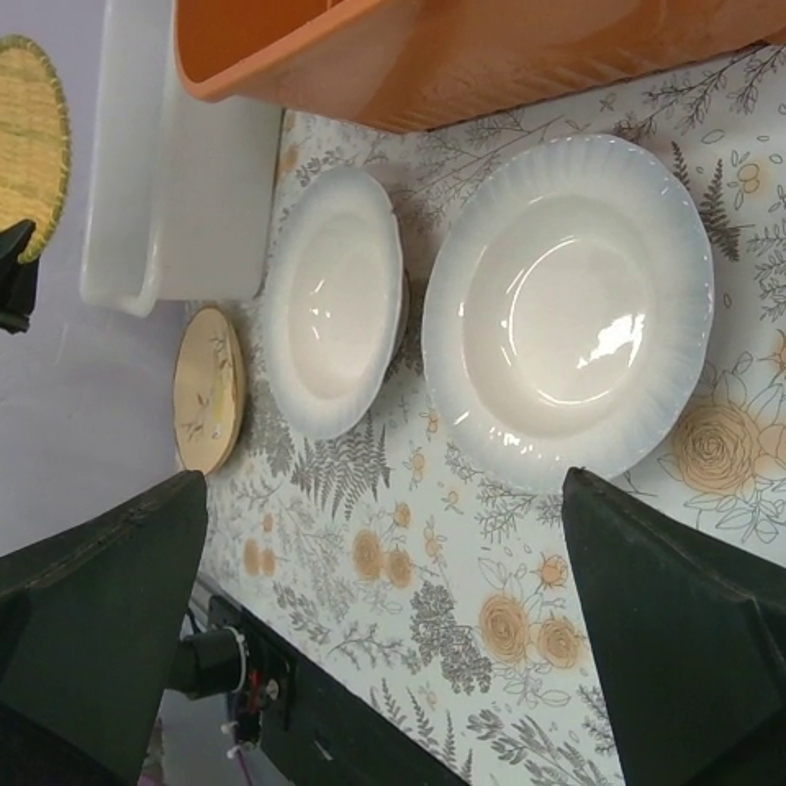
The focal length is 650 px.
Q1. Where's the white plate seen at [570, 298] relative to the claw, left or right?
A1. right

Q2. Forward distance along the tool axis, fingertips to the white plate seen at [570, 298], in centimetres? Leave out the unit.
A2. 18.4

